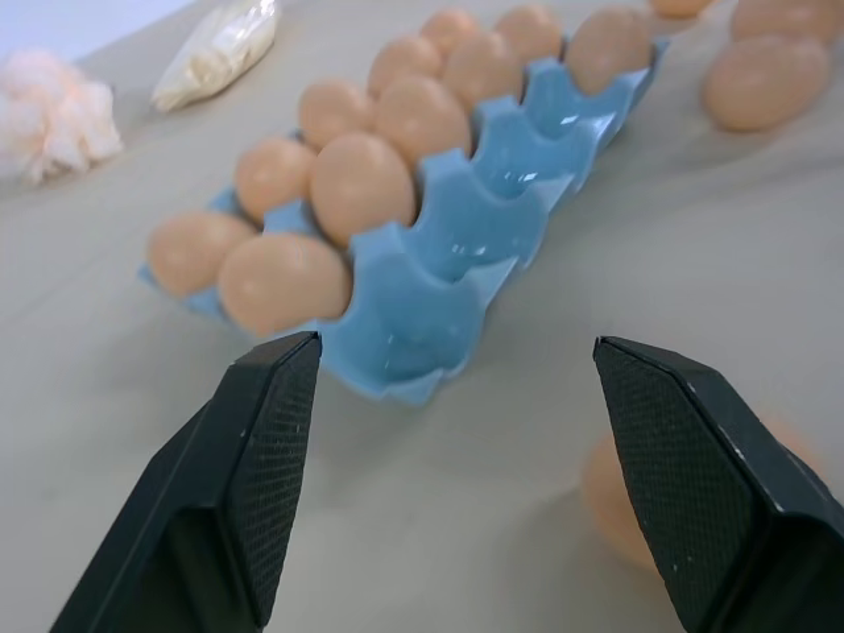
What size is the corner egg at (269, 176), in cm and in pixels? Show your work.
Physical size ≈ 3.7 cm
Edge pixels: (237, 196), (312, 152)
Size in pixels = sqrt((312 - 237)^2 + (196 - 152)^2) = 87 px
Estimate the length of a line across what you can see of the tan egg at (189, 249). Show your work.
Physical size ≈ 3.7 cm
Edge pixels: (159, 284), (221, 214)
Size in pixels = sqrt((221 - 159)^2 + (284 - 214)^2) = 94 px
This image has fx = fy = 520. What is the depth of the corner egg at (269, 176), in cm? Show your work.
Depth = focal length * physical size / size in pixels = 520 * 3.7 / 87 = 22.1 cm
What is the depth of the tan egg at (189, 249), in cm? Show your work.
Depth = focal length * physical size / size in pixels = 520 * 3.7 / 94 = 20.5 cm
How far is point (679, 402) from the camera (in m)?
0.072
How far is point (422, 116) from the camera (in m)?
0.212
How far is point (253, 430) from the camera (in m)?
0.066
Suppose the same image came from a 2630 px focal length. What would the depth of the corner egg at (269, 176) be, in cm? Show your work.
Depth = focal length * physical size / size in pixels = 2630 * 3.7 / 87 = 111.9 cm
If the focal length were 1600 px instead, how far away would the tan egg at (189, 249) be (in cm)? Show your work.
Depth = focal length * physical size / size in pixels = 1600 * 3.7 / 94 = 63.0 cm
